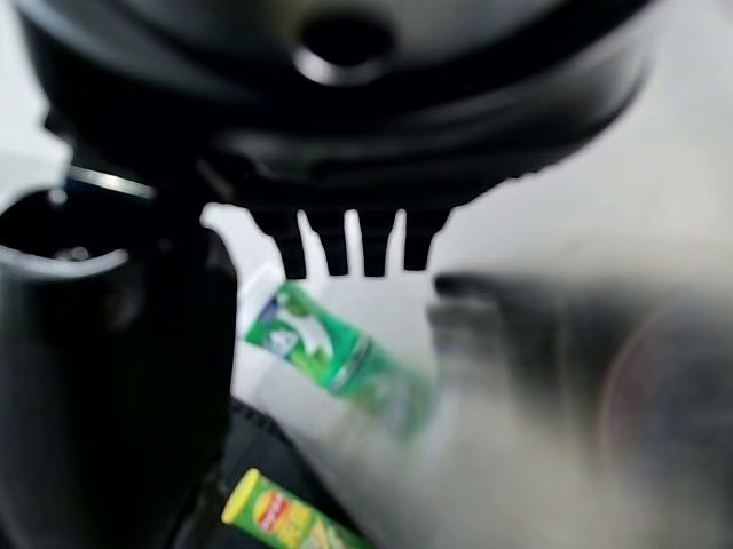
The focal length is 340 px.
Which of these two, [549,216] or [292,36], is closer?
[292,36]

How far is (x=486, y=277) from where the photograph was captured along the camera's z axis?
0.464 feet

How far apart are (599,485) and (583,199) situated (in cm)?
9.4

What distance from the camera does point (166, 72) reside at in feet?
0.15

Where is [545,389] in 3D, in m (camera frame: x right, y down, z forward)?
(0.040, 0.023, 0.076)

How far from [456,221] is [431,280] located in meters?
0.03

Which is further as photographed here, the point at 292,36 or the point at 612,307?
the point at 612,307

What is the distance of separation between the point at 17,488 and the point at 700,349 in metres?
0.13

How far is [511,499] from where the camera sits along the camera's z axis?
0.07m

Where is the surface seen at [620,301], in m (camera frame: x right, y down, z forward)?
(0.054, 0.003, 0.074)

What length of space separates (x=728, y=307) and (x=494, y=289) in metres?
0.07

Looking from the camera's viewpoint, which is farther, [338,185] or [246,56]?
[338,185]

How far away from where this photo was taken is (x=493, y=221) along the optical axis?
151 millimetres

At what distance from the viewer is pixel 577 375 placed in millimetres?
73

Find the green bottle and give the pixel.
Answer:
(326, 349)

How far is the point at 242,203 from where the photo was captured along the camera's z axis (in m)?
0.07

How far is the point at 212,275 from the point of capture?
69 mm

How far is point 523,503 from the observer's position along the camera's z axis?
0.229 ft
